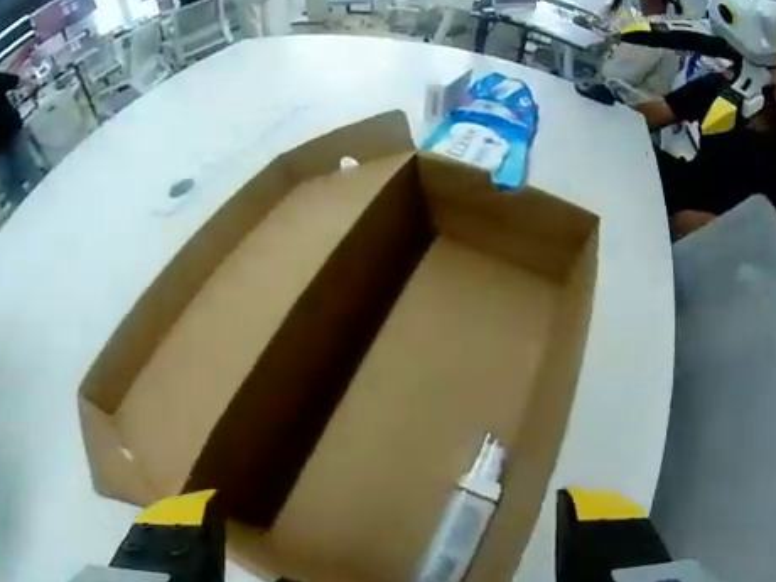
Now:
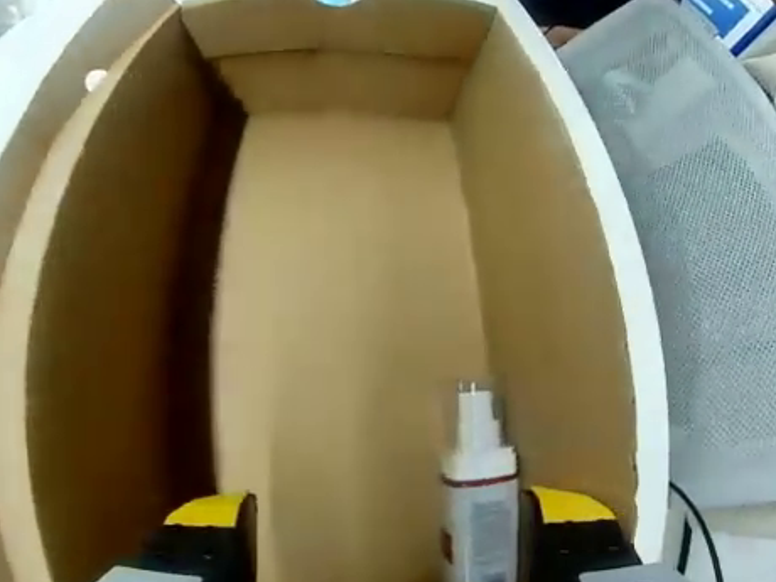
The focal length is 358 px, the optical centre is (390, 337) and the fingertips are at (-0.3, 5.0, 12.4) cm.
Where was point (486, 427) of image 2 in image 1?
[492, 468]
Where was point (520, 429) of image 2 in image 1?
[510, 479]
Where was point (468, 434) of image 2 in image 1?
[480, 465]
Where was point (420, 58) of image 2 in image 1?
[546, 238]
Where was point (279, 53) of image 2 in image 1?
[464, 205]
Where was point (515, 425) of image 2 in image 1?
[508, 476]
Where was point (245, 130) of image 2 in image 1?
[432, 244]
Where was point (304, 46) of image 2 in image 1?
[479, 206]
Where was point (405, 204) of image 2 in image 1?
[508, 329]
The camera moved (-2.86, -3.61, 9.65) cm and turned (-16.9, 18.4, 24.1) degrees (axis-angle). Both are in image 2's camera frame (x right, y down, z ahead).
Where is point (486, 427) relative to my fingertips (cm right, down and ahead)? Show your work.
Same point in image 1: (492, 468)
Lens distortion: small
Corrected for the turn = (492, 468) rotated by (16.9, -18.4, -24.1) degrees = (394, 331)
Disparity in y = 331 - 427 = -96 px
Pixels from centre = 331 - 337 = -6 px
Depth = (focal length · move down - pixels from centre · move ahead) / disparity = (358 · (-3.61) - (-6) · 9.65) / (-96) = (-1292.38 - (-57.9)) / (-96) = -1234.48 / (-96) = 12.9 cm
Right of the camera ≈ 3.6 cm
Down from the camera ≈ 3.4 cm
From the fingertips = (right, down, depth) - fingertips = (3.6, 3.4, 12.9) - (-0.3, 5.0, 12.4) = (3.9, -1.6, 0.5) cm
Between the fingers? maybe
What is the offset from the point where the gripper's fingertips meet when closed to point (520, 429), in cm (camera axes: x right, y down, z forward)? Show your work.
Same point in image 1: (510, 479)
Lens distortion: too large to triangulate
Depth ≈ 13.0 cm
Right of the camera ≈ 5.1 cm
Down from the camera ≈ 3.6 cm
From the fingertips = (right, down, depth) - fingertips = (5.1, 3.6, 13.0) - (-0.3, 5.0, 12.4) = (5.4, -1.4, 0.6) cm
Between the fingers? no
